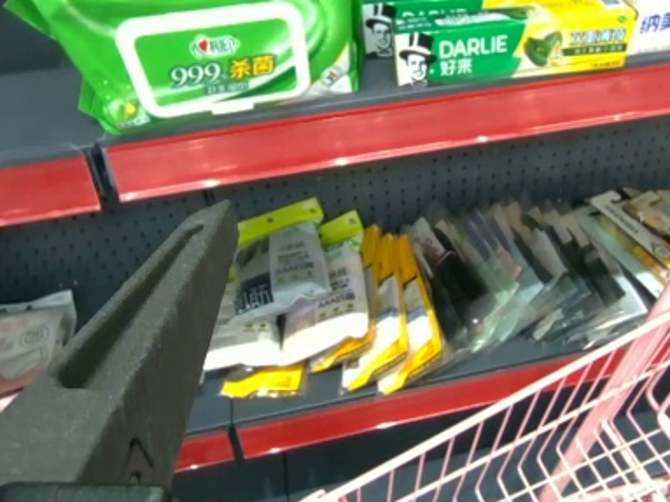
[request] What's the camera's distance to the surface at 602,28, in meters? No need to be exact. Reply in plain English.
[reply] The camera is separated from the surface at 602,28 by 0.40 meters.
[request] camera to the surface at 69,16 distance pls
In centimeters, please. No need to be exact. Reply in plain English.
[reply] Seen from the camera, the surface at 69,16 lies at a depth of 36 centimeters.
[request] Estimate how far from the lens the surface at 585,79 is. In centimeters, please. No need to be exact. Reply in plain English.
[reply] Measured from the camera, the surface at 585,79 is 42 centimeters away.
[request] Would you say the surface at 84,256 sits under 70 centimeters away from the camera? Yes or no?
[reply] no
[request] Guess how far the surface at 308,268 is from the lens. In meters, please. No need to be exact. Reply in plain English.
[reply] Seen from the camera, the surface at 308,268 lies at a depth of 0.76 meters.
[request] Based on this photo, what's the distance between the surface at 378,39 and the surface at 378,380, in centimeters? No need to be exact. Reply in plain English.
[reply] A straight line from the surface at 378,39 to the surface at 378,380 would be 43 centimeters long.
